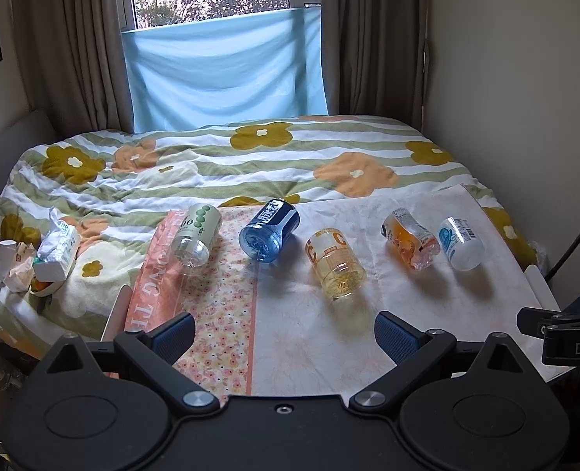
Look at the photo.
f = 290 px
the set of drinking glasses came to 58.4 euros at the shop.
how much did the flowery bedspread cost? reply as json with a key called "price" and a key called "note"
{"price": null, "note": "can't tell from the photo"}
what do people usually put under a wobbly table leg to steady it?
a folded piece of paper or card
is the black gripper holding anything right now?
no, nothing
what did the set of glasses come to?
the set of glasses came to 58.4 euros.
Tell me how far into the scene the spot at (x=444, y=133) sits, measured from the camera.
1.241 m
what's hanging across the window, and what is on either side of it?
a light blue cloth hangs across the window, between two dark curtains.
Where along the depth axis is the yellow cup @ (x=337, y=265), counting from the camera?
0.353 m
